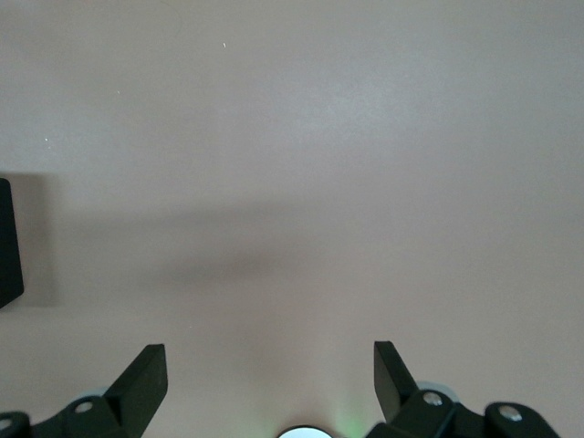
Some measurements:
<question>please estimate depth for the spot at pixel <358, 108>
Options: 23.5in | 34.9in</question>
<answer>23.5in</answer>
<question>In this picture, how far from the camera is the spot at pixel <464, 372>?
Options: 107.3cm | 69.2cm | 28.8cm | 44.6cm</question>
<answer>69.2cm</answer>
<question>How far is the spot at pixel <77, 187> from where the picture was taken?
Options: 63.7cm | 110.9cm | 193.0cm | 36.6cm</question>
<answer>63.7cm</answer>
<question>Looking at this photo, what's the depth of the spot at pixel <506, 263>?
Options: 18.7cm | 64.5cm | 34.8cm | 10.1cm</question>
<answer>64.5cm</answer>
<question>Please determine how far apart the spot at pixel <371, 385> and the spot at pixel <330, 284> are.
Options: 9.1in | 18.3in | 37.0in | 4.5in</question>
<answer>9.1in</answer>
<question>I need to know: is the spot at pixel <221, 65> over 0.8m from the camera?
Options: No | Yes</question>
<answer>No</answer>
